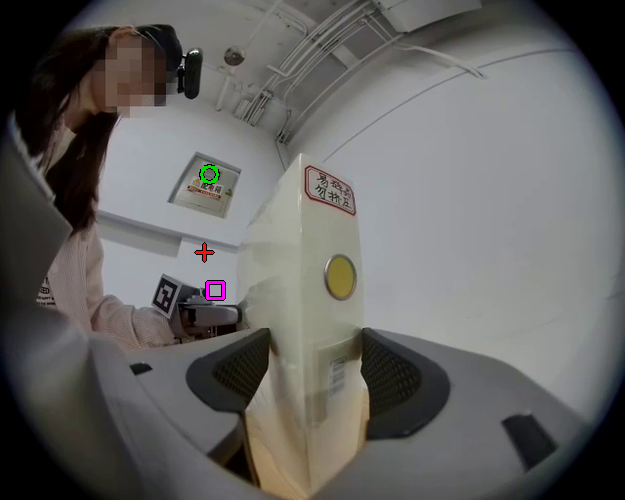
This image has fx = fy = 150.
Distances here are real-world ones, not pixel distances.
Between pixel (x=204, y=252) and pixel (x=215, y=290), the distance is 281 mm.
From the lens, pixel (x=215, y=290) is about 899 mm away.
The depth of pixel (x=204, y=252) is 912 mm.
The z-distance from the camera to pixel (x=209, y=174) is 1027 mm.
